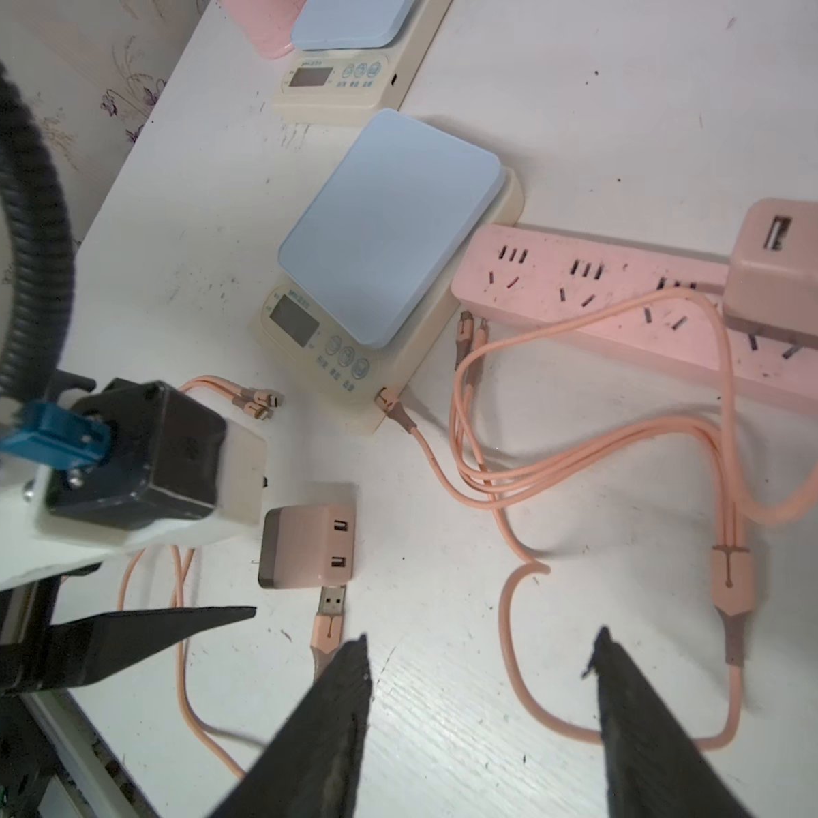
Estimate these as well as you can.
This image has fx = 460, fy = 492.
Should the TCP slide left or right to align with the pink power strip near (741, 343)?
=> right
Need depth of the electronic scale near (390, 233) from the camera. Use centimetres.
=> ~28cm
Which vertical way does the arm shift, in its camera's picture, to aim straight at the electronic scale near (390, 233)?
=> up
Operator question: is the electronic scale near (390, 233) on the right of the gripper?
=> no
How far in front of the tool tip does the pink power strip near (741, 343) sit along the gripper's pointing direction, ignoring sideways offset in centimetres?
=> ~12cm
